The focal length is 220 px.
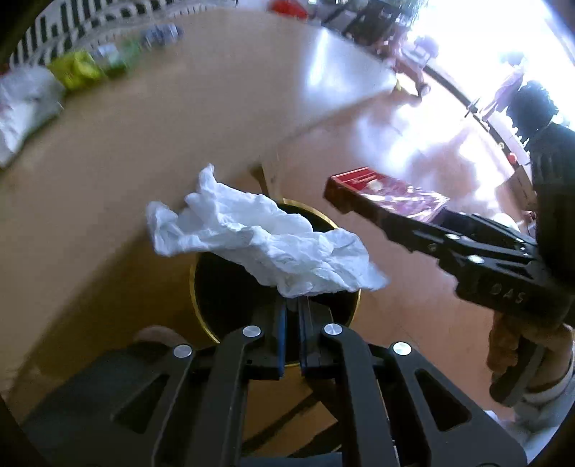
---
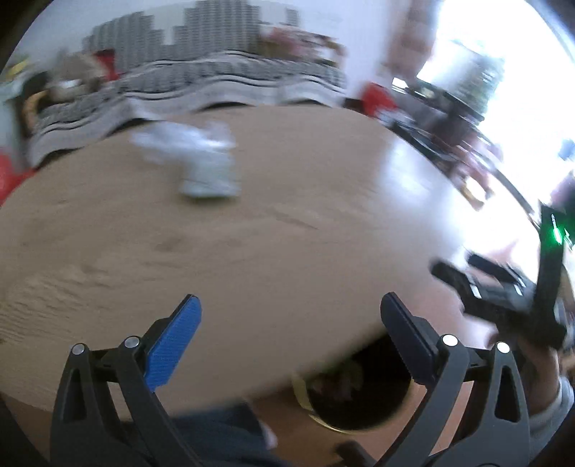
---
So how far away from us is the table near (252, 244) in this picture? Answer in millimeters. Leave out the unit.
227
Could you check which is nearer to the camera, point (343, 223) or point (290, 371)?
point (290, 371)
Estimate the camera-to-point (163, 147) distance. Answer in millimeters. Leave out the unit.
266
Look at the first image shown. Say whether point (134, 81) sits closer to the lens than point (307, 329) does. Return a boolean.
false
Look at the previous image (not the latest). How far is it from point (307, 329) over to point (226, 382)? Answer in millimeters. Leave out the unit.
38
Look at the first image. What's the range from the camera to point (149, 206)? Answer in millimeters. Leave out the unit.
102
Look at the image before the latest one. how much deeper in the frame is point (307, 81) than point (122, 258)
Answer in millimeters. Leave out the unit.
96
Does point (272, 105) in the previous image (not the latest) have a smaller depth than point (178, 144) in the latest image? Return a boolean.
true
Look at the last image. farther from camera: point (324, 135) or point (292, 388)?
point (324, 135)
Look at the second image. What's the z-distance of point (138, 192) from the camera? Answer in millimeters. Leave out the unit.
250
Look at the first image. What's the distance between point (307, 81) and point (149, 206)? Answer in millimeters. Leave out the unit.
191
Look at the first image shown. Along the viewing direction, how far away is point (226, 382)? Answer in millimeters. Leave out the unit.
51
